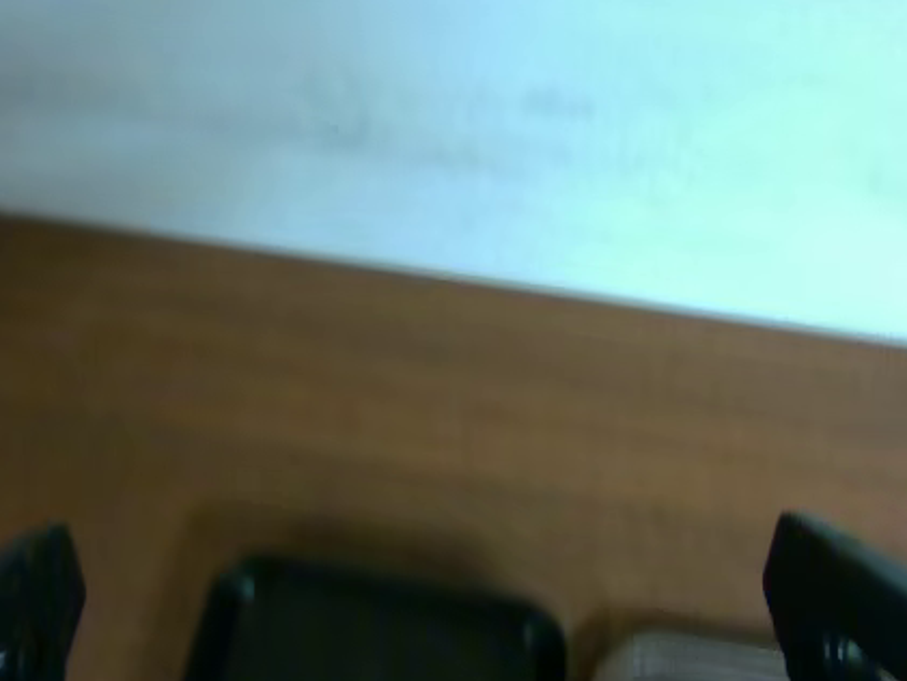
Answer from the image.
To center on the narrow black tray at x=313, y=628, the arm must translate left.
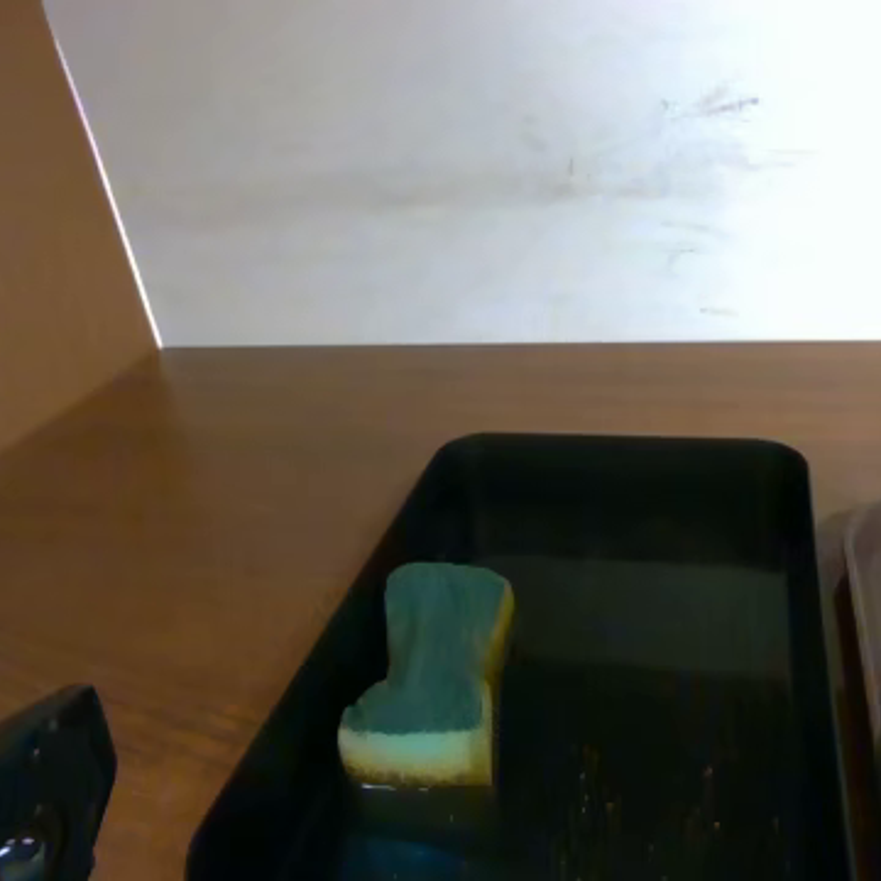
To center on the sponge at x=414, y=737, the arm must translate left.
